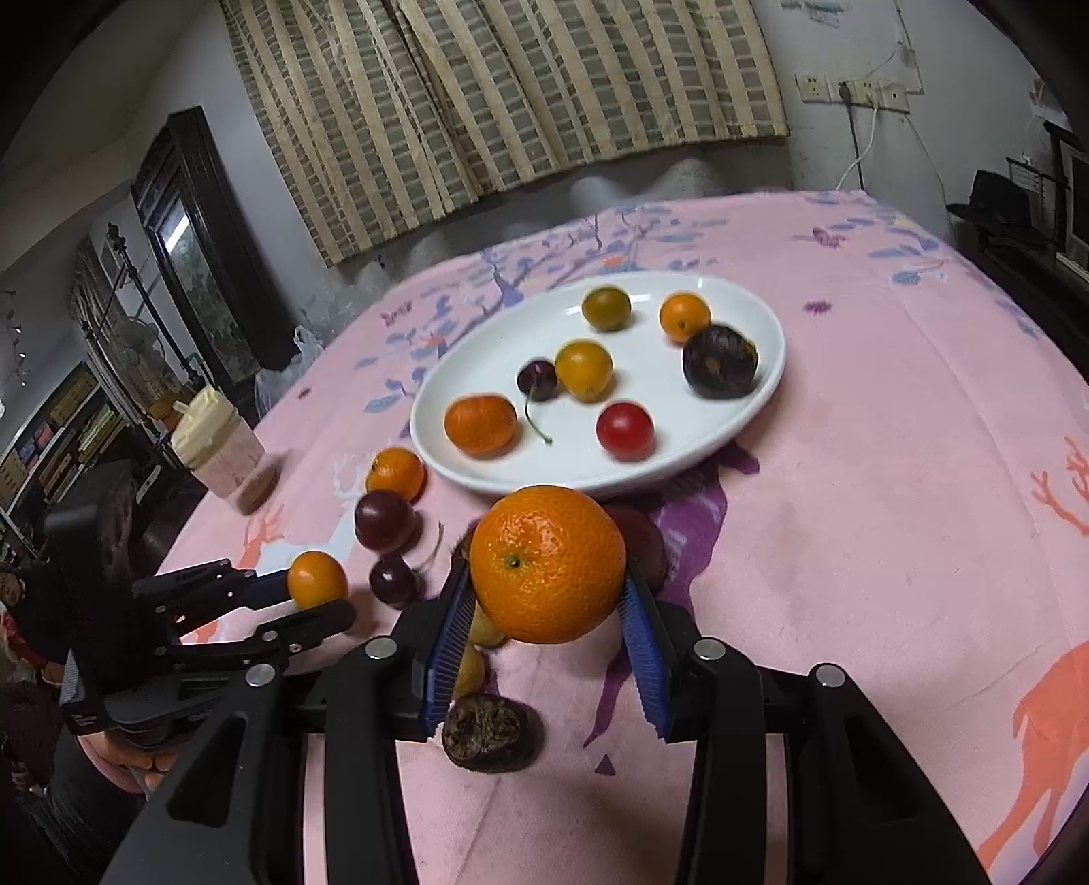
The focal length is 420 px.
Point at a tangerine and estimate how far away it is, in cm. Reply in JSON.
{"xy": [546, 551], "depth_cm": 9.9}
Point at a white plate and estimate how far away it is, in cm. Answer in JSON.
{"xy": [693, 425], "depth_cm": 22.4}
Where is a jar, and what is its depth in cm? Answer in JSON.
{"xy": [213, 440], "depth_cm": 30.0}
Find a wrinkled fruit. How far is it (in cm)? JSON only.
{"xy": [720, 357], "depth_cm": 20.6}
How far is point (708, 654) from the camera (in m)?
0.074
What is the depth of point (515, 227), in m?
1.052
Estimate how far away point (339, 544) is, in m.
0.265
